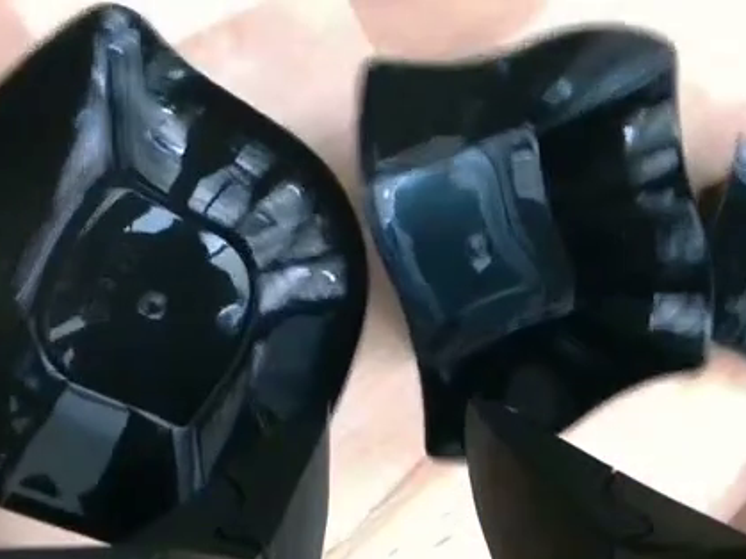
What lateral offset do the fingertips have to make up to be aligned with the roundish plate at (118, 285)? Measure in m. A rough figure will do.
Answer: left: 0.05 m
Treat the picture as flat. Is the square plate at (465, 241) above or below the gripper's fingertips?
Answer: above
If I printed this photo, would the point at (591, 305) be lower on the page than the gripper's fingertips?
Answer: no
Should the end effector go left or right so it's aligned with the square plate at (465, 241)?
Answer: right
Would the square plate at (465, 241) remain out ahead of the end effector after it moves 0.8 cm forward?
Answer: yes
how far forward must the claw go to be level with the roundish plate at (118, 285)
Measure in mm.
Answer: 9 mm
